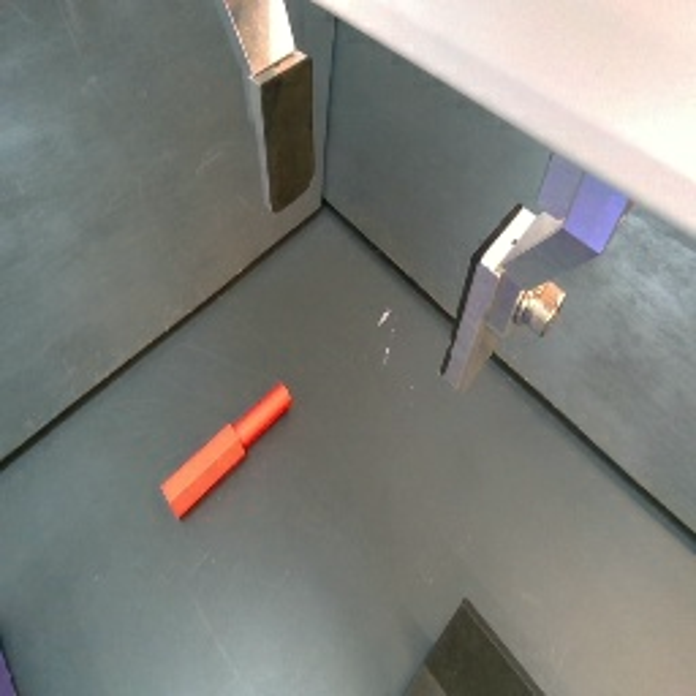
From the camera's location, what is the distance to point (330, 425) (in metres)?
0.327

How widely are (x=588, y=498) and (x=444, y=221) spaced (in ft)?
0.655

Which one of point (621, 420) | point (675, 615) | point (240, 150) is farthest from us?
point (240, 150)

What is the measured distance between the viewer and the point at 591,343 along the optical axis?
0.315 metres

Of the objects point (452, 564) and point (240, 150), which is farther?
point (240, 150)

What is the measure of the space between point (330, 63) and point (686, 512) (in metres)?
0.417

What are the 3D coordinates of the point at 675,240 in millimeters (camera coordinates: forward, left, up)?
(290, -231, 57)

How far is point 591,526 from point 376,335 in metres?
0.190

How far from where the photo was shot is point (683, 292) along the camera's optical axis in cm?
28.7

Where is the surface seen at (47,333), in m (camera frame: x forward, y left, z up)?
(0.315, 0.218, 0.010)

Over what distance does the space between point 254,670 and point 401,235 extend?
0.943 ft

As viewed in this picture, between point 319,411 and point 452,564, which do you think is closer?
point 452,564

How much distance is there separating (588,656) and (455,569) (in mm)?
84

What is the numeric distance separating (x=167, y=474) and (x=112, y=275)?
0.128 m

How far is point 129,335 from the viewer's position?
34.5 cm

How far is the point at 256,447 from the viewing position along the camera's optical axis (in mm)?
318

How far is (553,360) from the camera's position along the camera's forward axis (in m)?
0.328

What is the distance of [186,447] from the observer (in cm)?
31.8

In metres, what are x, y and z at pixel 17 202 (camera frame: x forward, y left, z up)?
(0.302, 0.231, 0.080)

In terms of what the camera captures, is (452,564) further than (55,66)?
No

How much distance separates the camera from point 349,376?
13.71 inches

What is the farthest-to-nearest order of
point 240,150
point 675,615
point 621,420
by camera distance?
point 240,150 > point 621,420 > point 675,615

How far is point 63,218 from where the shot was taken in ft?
1.042
